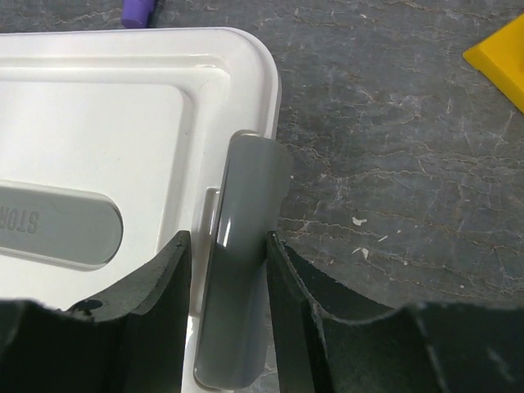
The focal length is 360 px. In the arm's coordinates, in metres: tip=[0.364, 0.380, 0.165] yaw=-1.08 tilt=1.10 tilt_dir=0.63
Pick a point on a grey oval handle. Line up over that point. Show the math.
Grey oval handle: pixel (232, 344)
Spot straight below the gripper: (230, 237)
Offset right in the picture ≈ 0.003 m
Offset up in the picture ≈ -0.041 m
Picture right, in the arm's axes = (cos(yaw), sin(yaw)) = (cos(-1.08), sin(-1.08)) = (0.471, -0.882)
Picture up, in the arm's axes = (-sin(yaw), cos(yaw)) = (0.882, 0.471)
Move = offset right * picture right + offset up * picture up = 0.003 * (0.471, -0.882) + (-0.041) * (0.882, 0.471) = (-0.035, -0.022) m
Goal = tip + move = (0.364, 0.380) + (-0.035, -0.022) = (0.329, 0.358) m
Length of the move = sqrt((-0.035)^2 + (-0.022)^2) = 0.041 m
Lined up before the move (within 0.02 m)? 0.041 >= 0.02, so no
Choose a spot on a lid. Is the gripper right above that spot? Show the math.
Lid: pixel (53, 124)
Spot straight below the gripper: (230, 237)
Offset right in the picture ≈ -0.101 m
Offset up in the picture ≈ 0.064 m
Picture right, in the arm's axes = (cos(yaw), sin(yaw)) = (cos(-1.08), sin(-1.08)) = (0.471, -0.882)
Picture up, in the arm's axes = (-sin(yaw), cos(yaw)) = (0.882, 0.471)
Move = offset right * picture right + offset up * picture up = -0.101 * (0.471, -0.882) + 0.064 * (0.882, 0.471) = (0.009, 0.119) m
Goal = tip + move = (0.364, 0.380) + (0.009, 0.119) = (0.373, 0.499) m
Length of the move = sqrt(0.009^2 + 0.119^2) = 0.119 m
Lined up (within 0.02 m)? 0.119 >= 0.02, so no
